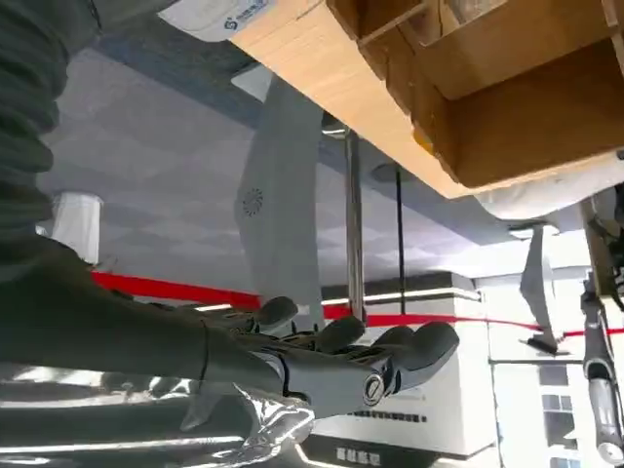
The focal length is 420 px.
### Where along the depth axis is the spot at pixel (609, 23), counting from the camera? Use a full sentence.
In camera coordinates, the spot at pixel (609, 23) has a depth of 16.7 centimeters.

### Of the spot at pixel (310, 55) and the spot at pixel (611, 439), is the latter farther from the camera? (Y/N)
Y

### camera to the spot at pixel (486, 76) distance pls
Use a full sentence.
Seen from the camera, the spot at pixel (486, 76) lies at a depth of 25.3 centimeters.

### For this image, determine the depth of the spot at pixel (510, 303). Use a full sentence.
The estimated depth of the spot at pixel (510, 303) from the camera is 538.6 centimeters.

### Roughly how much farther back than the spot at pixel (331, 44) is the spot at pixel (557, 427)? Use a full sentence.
How much farther the spot at pixel (557, 427) is than the spot at pixel (331, 44) from the camera: 468.9 centimeters.

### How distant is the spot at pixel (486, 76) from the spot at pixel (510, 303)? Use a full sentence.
A straight line from the spot at pixel (510, 303) to the spot at pixel (486, 76) would be 579.6 centimeters long.

